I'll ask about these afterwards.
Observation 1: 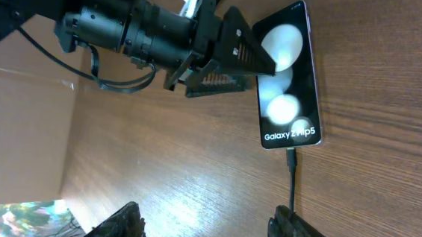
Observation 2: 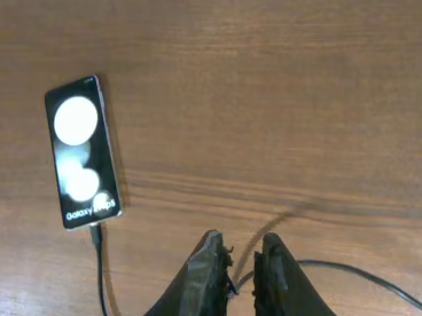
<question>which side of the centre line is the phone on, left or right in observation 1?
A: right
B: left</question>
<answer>A</answer>
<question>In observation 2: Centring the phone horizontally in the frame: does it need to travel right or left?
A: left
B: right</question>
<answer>B</answer>
